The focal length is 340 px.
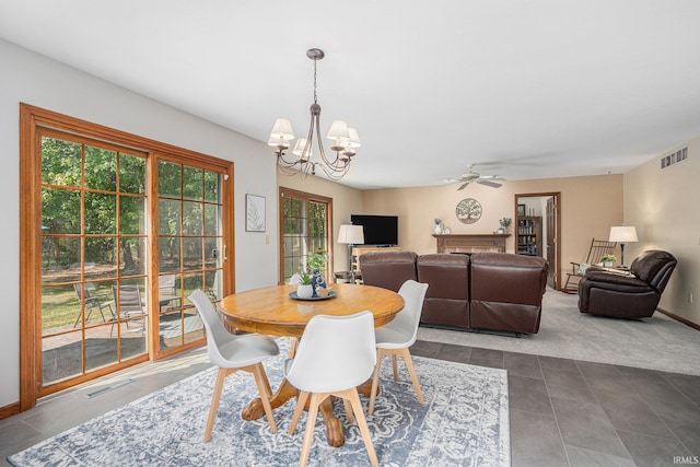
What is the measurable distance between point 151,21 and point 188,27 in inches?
8.0

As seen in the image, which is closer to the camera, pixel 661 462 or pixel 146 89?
pixel 661 462

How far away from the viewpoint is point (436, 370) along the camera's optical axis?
2.96 meters

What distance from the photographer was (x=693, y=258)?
4.32 m

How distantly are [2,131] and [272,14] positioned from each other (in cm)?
194

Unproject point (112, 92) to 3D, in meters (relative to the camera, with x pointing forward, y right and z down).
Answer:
(2.84, -2.01, -1.19)

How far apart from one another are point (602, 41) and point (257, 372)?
3088mm

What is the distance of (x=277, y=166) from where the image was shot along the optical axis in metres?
5.34

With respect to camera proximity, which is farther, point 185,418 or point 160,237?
point 160,237

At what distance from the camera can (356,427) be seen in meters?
2.06

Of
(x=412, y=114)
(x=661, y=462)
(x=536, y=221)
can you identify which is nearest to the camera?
(x=661, y=462)

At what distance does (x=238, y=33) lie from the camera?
214 cm

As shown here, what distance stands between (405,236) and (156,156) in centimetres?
635

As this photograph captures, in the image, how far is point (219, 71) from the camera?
2.65 m

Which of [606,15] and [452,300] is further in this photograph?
[452,300]

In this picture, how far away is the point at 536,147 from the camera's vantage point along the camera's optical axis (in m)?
4.87

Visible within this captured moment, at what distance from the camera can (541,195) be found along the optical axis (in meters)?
7.28

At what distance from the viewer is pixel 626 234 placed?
568 cm

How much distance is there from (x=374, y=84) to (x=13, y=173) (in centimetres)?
269

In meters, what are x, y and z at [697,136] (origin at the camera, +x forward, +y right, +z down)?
(4.25, 4.39, -1.23)

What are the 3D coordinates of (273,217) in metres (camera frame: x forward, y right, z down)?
(4.70, -1.06, -0.23)

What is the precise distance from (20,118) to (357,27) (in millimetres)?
2345

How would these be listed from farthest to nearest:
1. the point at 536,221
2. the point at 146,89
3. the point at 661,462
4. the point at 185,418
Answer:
the point at 536,221
the point at 146,89
the point at 185,418
the point at 661,462
